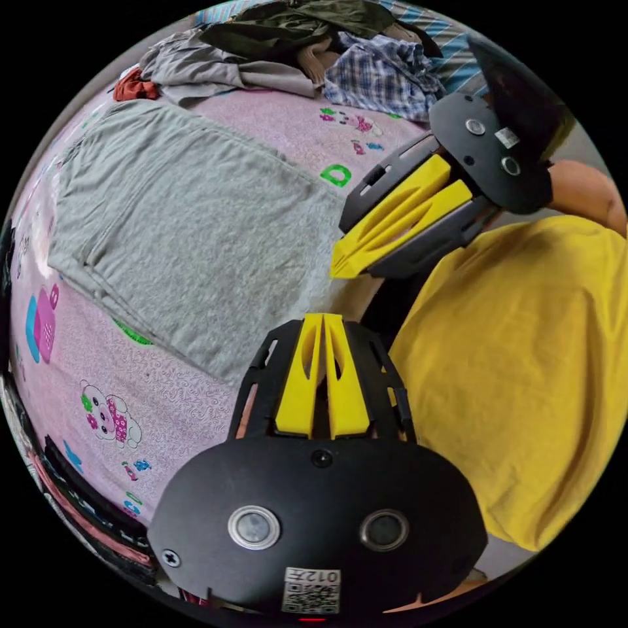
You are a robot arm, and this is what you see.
* **camera-to-point at 258,400 distance (meters):** 0.069
* **camera-to-point at 261,210 distance (meters):** 0.224
* **camera-to-point at 227,169 distance (meters):** 0.211
* **camera-to-point at 326,176 distance (meters):** 0.269
* **camera-to-point at 261,290 distance (meters):** 0.223
* **camera-to-point at 290,401 distance (meters):** 0.070
* **camera depth of the point at 279,383 (meters):** 0.077
